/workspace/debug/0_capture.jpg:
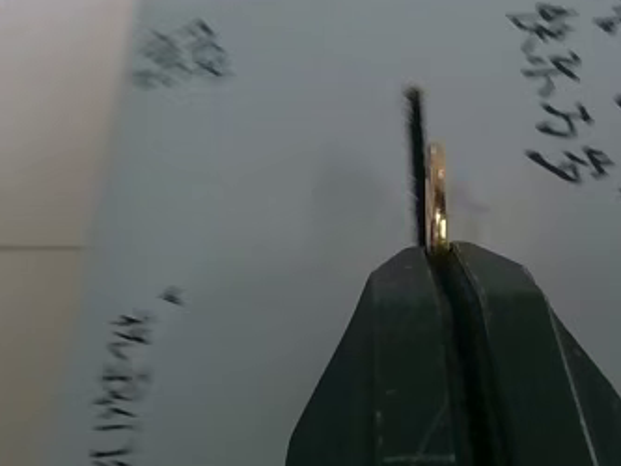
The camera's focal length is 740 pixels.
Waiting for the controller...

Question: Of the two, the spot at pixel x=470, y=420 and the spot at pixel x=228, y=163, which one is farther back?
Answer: the spot at pixel x=228, y=163

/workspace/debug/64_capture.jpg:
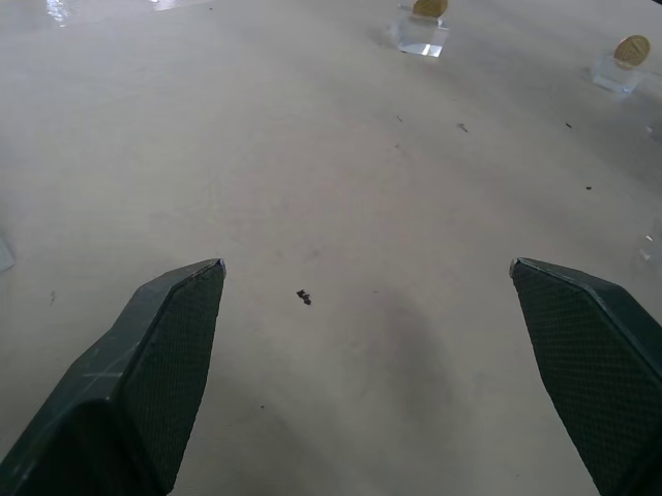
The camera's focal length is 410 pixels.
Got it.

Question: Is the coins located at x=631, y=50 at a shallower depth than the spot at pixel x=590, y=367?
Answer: nope

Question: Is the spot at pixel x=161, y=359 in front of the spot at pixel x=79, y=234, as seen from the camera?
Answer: yep

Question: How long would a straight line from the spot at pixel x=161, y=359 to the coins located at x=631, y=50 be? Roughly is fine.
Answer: 384 mm

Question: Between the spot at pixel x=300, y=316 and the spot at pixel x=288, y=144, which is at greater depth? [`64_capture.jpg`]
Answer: the spot at pixel x=288, y=144

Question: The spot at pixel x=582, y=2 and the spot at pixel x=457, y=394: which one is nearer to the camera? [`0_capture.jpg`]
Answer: the spot at pixel x=457, y=394

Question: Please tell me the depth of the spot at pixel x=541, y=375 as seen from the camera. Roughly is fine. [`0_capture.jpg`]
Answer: 65 mm

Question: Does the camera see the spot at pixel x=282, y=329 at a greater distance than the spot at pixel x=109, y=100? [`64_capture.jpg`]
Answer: nope

